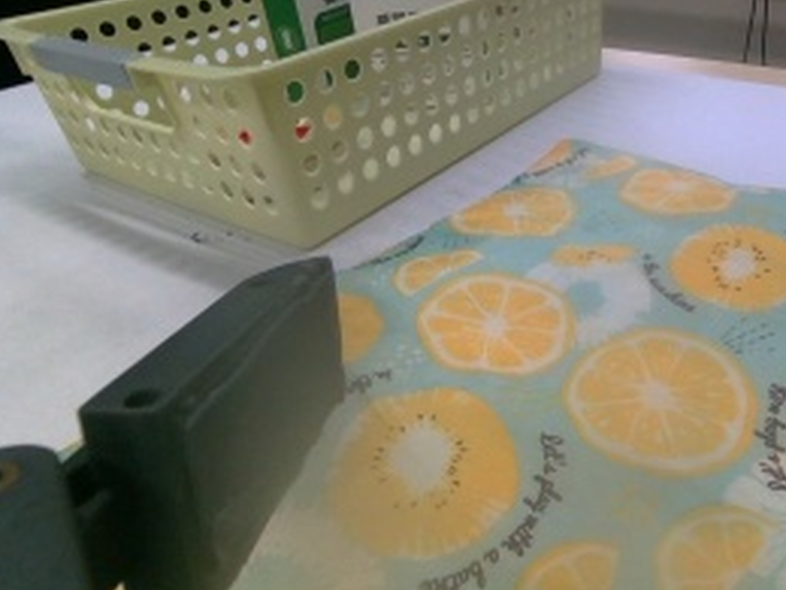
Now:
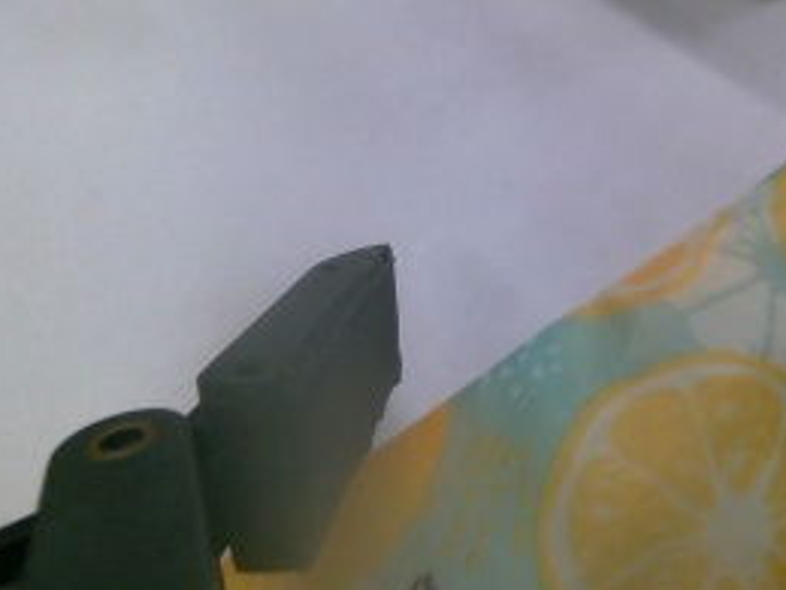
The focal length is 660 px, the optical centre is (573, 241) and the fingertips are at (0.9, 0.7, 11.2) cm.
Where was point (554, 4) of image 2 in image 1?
[150, 287]
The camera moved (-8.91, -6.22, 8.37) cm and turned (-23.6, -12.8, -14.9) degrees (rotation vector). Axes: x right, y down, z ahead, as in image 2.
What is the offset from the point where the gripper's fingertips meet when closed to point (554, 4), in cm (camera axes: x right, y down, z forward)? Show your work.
In image 1: (150, 287)
Lens distortion: small
With the camera's turn undone = (150, 287) rotated by (23.6, 12.8, 14.9) degrees = (346, -75)
Disparity in x = 346 - 554 = -208 px
Pixels from centre = 346 - 573 = -227 px
Depth = (focal length * move right - pixels from centre * move ahead) / disparity = (660 * (-8.91) - (-227) * 8.37) / (-208) = (-5880.6 - (-1899.99)) / (-208) = -3980.61 / (-208) = 19.1 cm
Right of the camera = (x - centre x) * depth / focal length = (554 - 573) * 19.1 / 660 = -0.5 cm
Down from the camera = (y - centre y) * depth / focal length = (4 - 241) * 19.1 / 660 = -6.9 cm
Offset = (right, down, depth) - fingertips = (-0.5, -6.9, 19.1) - (0.9, 0.7, 11.2) = (-1.4, -7.6, 7.9) cm
Would the fingertips close on that exact spot? no
